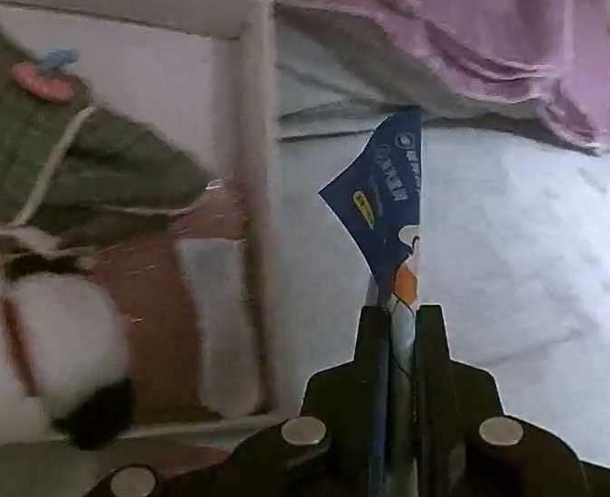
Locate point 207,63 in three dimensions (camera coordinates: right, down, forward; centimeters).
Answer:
(-5.1, -9.1, 26.7)

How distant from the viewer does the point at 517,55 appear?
369mm

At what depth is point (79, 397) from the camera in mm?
164

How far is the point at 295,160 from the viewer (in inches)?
13.76

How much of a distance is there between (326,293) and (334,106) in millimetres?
134

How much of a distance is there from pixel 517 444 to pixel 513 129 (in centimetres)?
47.0

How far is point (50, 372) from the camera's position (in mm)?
158

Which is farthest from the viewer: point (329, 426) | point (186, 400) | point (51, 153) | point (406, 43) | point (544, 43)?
point (544, 43)

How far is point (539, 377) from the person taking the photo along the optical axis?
0.980ft

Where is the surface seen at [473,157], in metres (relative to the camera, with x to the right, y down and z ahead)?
(0.137, -0.073, 0.433)

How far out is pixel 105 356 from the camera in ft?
0.565

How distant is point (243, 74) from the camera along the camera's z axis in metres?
0.268

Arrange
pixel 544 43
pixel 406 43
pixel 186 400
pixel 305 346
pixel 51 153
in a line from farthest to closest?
pixel 544 43 → pixel 406 43 → pixel 305 346 → pixel 186 400 → pixel 51 153

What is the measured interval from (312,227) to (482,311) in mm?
113

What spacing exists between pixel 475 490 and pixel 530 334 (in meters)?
0.270

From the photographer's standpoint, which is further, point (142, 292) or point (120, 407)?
point (142, 292)

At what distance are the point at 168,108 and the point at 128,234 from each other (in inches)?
3.01

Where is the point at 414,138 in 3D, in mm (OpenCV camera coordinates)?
(29, -29, 142)

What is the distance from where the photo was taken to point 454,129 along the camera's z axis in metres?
0.451

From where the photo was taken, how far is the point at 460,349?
0.294m

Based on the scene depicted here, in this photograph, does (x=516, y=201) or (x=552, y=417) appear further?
(x=516, y=201)

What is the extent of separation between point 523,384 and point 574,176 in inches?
10.73

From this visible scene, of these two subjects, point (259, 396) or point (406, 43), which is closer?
point (259, 396)
